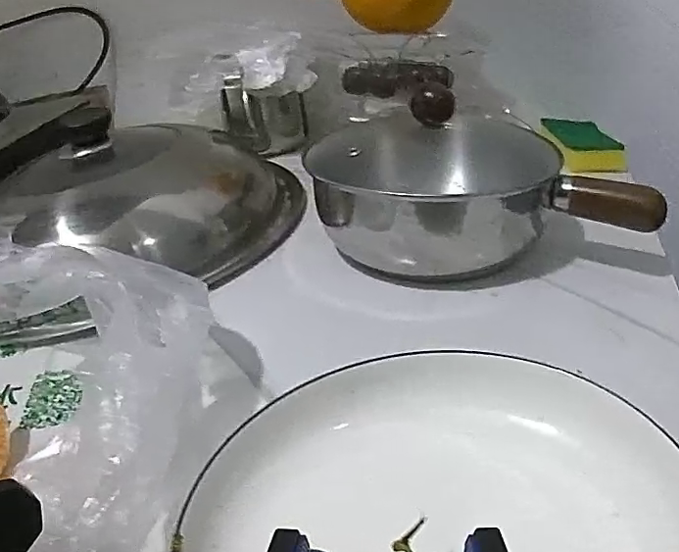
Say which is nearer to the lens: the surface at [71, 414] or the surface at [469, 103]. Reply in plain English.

The surface at [71, 414] sits closer.

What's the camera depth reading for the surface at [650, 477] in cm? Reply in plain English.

Estimated at 19.3 centimetres.

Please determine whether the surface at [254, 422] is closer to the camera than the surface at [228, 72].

Yes.

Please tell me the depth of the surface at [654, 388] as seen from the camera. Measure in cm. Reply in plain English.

I'd say 27.1 centimetres.

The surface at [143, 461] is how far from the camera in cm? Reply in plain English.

That's 20.2 centimetres.

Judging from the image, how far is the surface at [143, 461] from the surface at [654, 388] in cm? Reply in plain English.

roughly 24.1 centimetres

